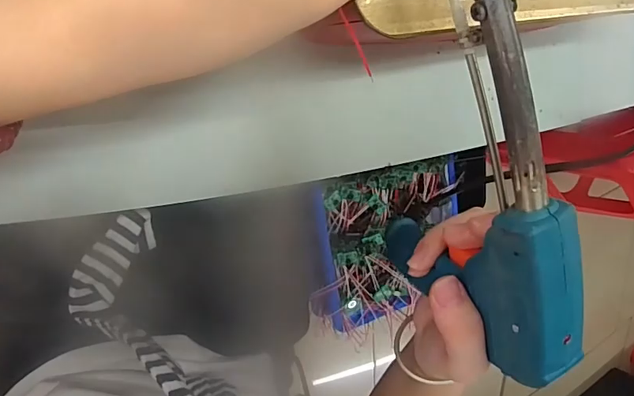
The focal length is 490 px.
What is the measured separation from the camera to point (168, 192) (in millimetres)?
209

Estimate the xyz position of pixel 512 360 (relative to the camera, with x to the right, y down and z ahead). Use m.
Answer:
(0.086, 0.075, 0.196)

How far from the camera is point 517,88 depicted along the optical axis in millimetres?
156

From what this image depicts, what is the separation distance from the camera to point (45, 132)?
7.44 inches

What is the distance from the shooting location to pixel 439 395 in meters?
0.33

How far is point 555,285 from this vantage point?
16.8cm

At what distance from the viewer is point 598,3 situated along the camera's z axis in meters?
0.23

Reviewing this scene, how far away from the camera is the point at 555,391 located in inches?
77.92

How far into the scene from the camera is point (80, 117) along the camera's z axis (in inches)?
7.60

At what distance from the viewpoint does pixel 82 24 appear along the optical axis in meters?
0.10
